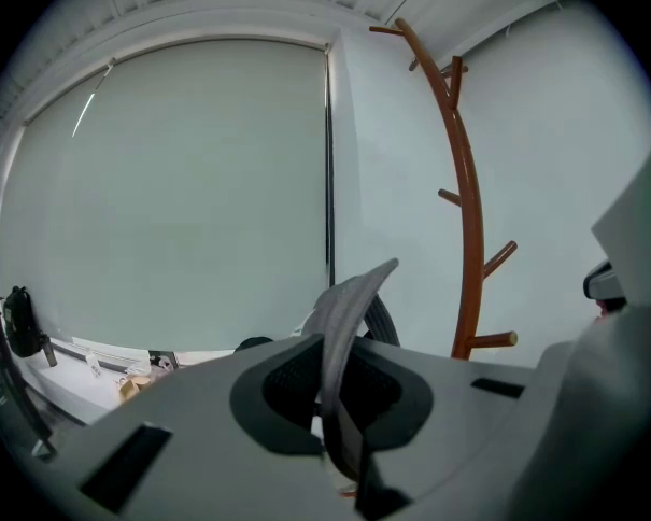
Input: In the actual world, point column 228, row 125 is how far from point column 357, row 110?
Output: 0.571 m.
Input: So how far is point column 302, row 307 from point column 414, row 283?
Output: 0.507 m.
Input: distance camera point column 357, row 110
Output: 0.516 m.
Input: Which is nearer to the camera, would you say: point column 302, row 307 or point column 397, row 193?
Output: Point column 397, row 193.
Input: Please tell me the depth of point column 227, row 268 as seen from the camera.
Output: 0.590 m.
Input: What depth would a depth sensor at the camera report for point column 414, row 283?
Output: 0.652 m.
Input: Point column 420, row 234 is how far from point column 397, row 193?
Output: 0.210 m.
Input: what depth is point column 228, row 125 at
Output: 0.533 m.
